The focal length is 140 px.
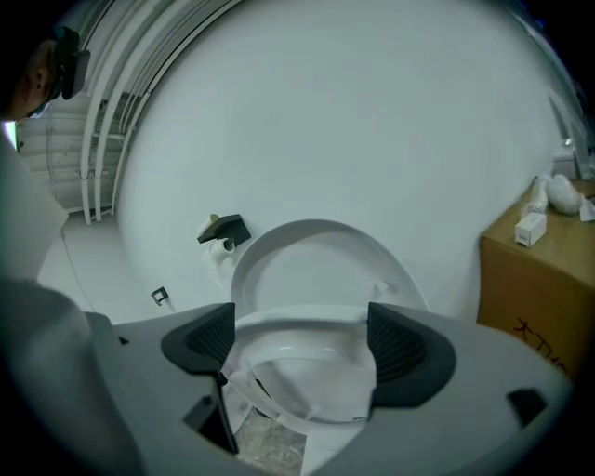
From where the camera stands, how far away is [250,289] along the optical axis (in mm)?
279

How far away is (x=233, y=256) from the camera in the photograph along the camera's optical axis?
1.658 feet

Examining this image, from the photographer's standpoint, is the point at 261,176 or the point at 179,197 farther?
the point at 179,197

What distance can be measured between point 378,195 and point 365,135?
17.7 centimetres

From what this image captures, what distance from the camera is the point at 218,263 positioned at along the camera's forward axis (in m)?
0.44

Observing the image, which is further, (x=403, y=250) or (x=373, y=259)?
(x=403, y=250)

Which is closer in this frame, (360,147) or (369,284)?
(369,284)

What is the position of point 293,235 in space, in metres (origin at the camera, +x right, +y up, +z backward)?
(-0.005, 0.002, -0.242)

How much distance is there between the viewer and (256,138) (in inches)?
16.32

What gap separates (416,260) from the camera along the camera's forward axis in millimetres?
349

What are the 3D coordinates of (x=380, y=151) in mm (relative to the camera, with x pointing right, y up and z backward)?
(234, 238, -319)

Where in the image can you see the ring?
(302, 323)

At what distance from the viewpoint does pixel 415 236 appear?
1.109 ft

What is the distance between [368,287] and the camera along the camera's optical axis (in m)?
0.21

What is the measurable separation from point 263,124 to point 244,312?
1.841ft

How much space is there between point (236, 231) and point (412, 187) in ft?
1.87

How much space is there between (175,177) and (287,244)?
30.91 inches

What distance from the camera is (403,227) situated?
1.131 feet
